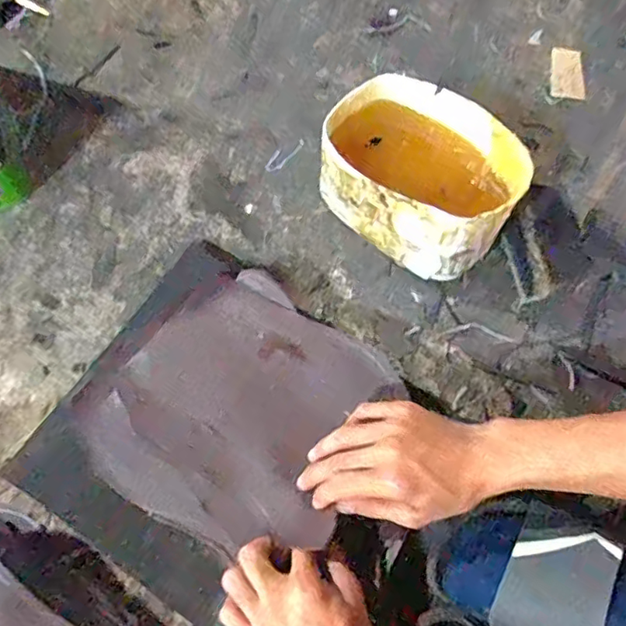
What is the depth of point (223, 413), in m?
0.488
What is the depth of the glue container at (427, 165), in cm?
57.4
